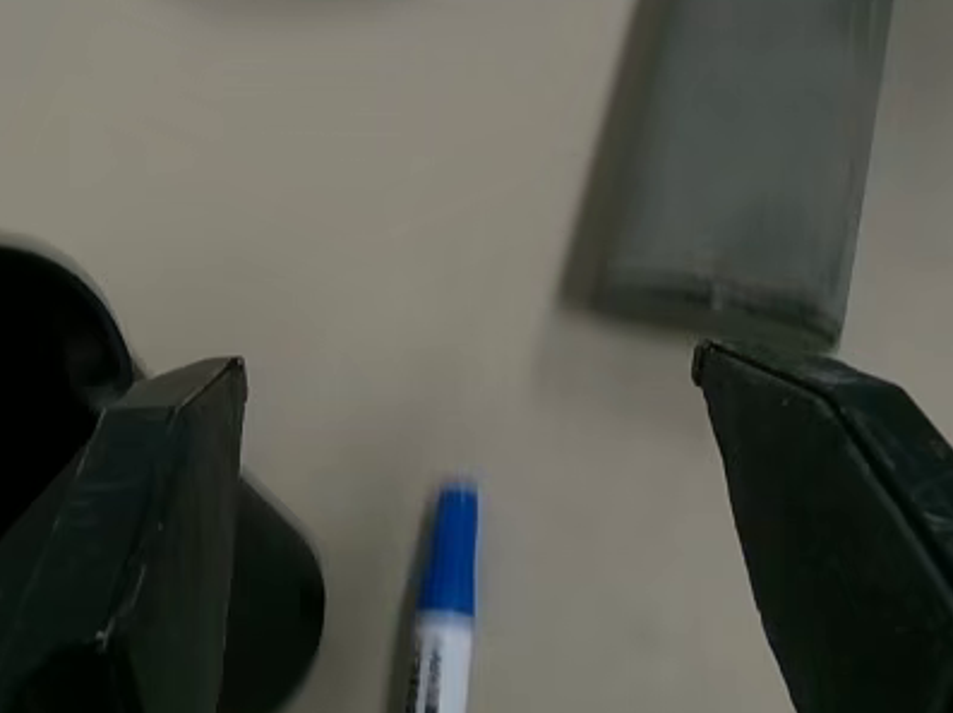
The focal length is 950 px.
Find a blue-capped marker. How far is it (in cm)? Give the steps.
Location: (450, 594)
Edges: (410, 662), (470, 667)
Size in pixels = √((470 - 410)² + (667 - 662)²) = 60 px
Real size ≈ 1.3 cm
Distance from the camera = focal length · real size / size in pixels = 950 · 1.3 / 60 = 20.6 cm
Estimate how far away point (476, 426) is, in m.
0.24
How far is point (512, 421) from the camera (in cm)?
23.7
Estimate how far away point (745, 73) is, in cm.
23.3
